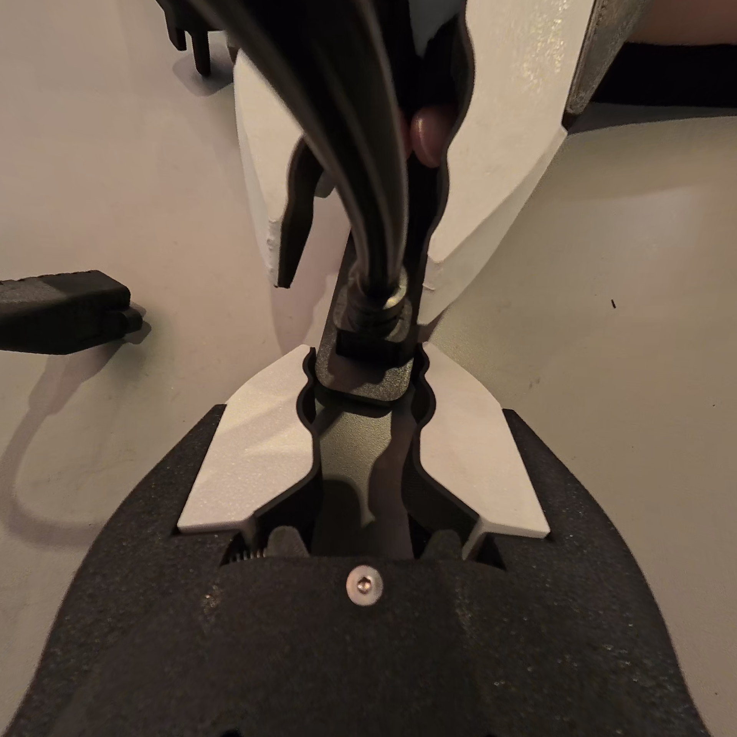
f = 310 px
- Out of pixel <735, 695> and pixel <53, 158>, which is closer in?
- Pixel <735, 695>.
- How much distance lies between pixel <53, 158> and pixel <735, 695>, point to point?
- Approx. 399 mm.
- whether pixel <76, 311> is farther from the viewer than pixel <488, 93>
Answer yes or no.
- Yes.
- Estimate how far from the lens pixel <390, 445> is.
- Approx. 139 mm.
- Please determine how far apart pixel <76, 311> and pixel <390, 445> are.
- Approx. 138 mm.
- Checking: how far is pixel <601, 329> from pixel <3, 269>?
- Approx. 299 mm.
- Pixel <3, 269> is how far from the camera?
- Approx. 155 mm.
